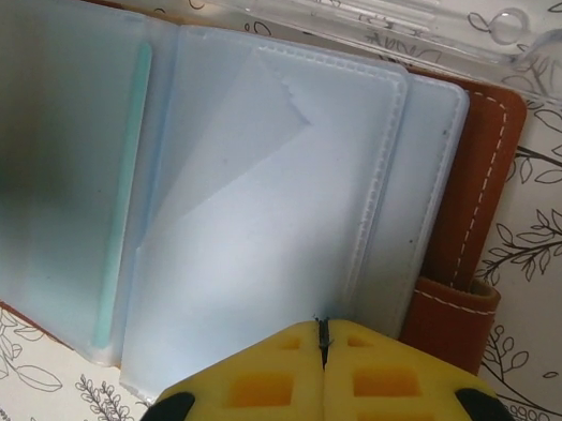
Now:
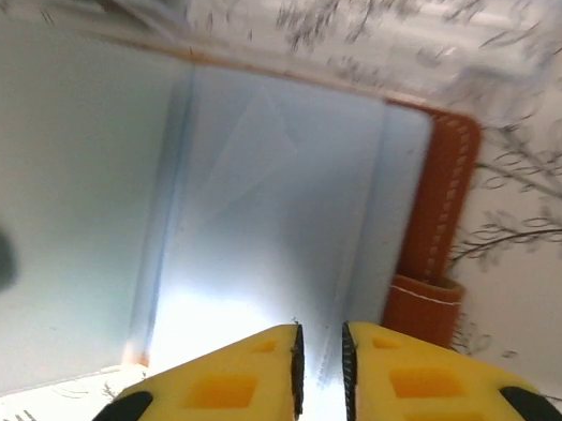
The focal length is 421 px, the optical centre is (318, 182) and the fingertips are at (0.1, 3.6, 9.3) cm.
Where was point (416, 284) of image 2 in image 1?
[443, 289]
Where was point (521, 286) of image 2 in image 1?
out of view
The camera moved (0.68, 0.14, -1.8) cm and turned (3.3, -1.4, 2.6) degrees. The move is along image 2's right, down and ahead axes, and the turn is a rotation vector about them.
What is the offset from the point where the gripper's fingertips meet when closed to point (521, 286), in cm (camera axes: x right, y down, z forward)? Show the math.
Same point in image 1: out of view, so can't triangulate
Depth by eye ≈ 10.3 cm
Right of the camera = (x - centre x) * depth / focal length = (521 - 318) * 10.3 / 421 = 5.0 cm
Down from the camera = (y - centre y) * depth / focal length = (286 - 182) * 10.3 / 421 = 2.5 cm
Offset = (right, down, depth) - fingertips = (5.0, 2.5, 10.3) - (0.1, 3.6, 9.3) = (4.9, -1.1, 1.0) cm
If I closed now, would that point be between the fingertips? maybe
